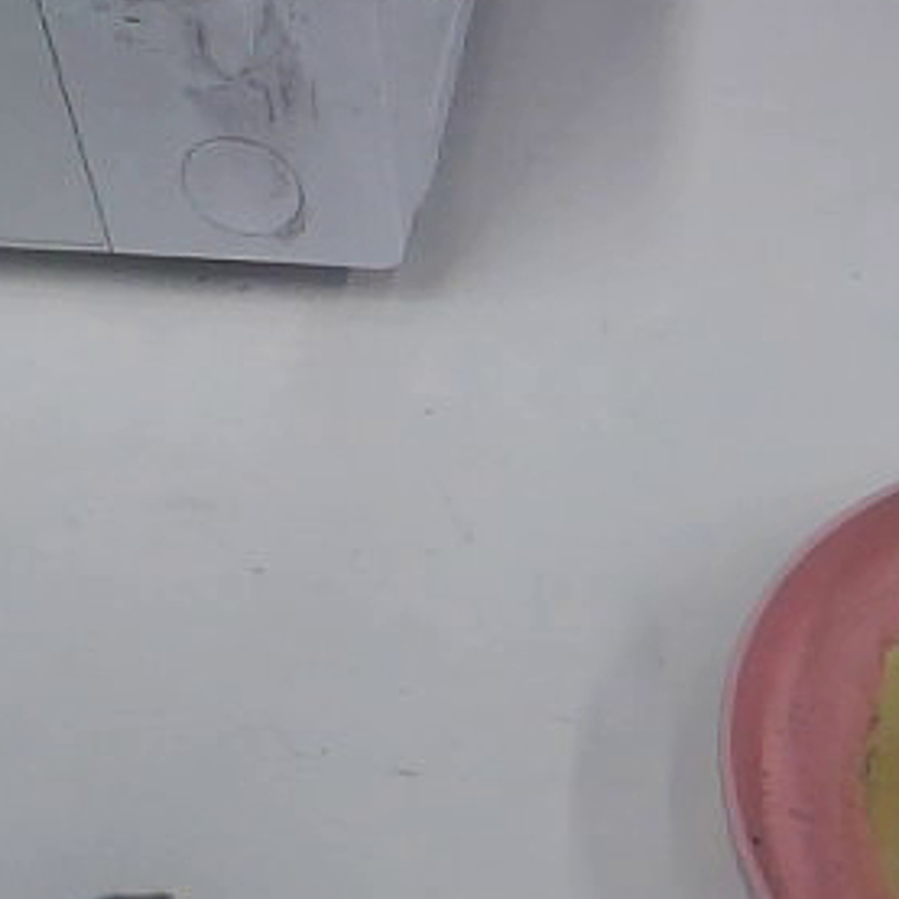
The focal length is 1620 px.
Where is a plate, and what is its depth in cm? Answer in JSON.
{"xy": [800, 702], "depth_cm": 42.1}
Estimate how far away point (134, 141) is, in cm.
48.3
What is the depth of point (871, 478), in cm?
48.7
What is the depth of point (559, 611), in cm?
45.2
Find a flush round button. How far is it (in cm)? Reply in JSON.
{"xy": [245, 189], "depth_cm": 49.4}
